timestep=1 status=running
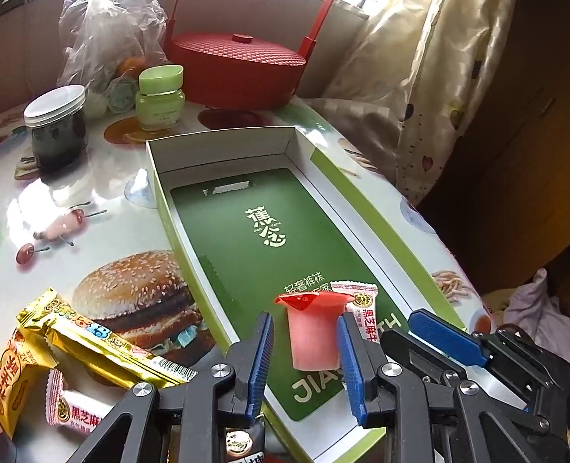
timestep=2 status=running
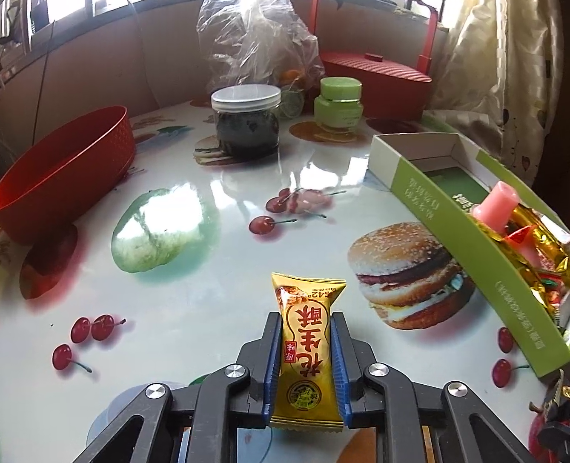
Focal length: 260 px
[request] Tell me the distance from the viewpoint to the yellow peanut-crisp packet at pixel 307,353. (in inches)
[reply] 4.0
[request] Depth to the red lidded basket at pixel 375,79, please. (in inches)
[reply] 12.3
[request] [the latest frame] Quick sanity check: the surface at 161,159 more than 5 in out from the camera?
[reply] yes
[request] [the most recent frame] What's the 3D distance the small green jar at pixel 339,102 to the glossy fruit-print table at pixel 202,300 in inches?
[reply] 10.1
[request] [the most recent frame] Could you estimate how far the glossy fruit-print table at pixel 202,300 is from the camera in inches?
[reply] 5.7
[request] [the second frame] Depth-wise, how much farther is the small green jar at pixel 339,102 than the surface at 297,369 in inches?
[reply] 7.0
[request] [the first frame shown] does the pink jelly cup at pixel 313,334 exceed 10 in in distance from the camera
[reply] no
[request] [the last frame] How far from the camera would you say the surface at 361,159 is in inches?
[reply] 10.1
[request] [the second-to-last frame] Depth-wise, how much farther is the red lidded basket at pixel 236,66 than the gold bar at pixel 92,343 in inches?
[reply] 7.2
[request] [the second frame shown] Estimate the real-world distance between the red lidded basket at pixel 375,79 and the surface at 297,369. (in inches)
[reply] 14.6
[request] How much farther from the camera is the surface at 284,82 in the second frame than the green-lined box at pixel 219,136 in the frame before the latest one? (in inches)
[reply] 4.0
